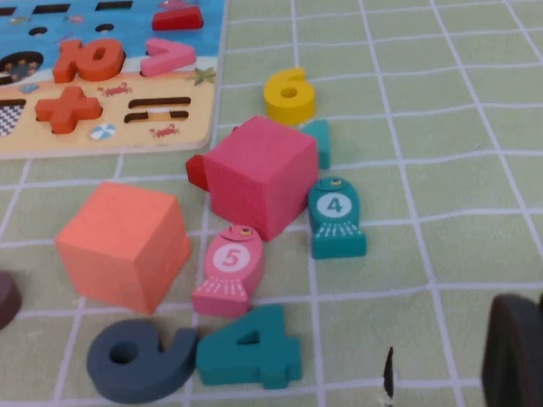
From the camera's view, which of left or right makes the statement 'the magenta cube at (261, 173) lies to the ___ of the orange cube at (124, 245)' true?
Answer: right
Trimming the image upward from its lower edge, which of the orange cube at (124, 245) or the magenta cube at (261, 173) is the last to be trimmed off?
Answer: the magenta cube
In a horizontally flipped copy of this photo, which side of the magenta cube at (261, 173) would the orange cube at (124, 245) be on: left or right?
Answer: right
